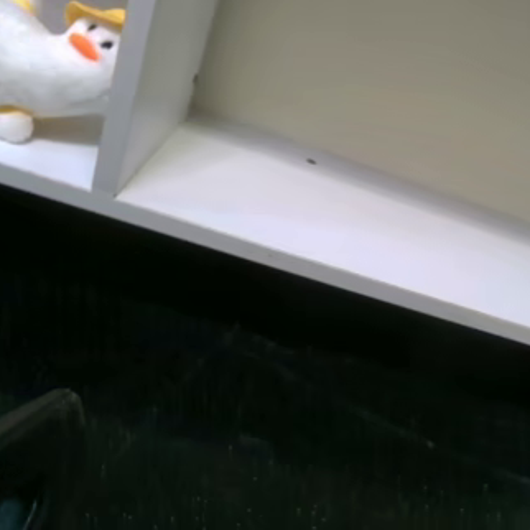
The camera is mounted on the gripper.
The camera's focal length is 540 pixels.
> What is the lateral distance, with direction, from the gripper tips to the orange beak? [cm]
15.6 to the left
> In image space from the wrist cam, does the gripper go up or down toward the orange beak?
up
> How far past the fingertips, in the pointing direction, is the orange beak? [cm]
24.9
